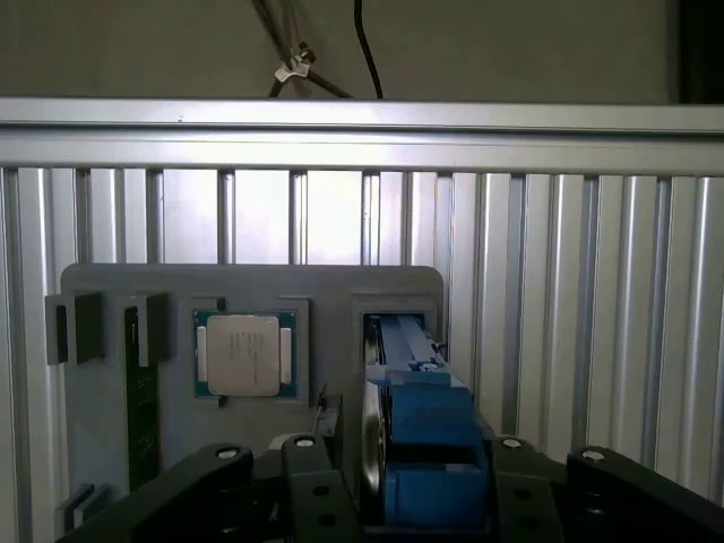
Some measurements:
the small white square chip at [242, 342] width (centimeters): 4
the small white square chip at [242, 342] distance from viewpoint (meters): 0.22
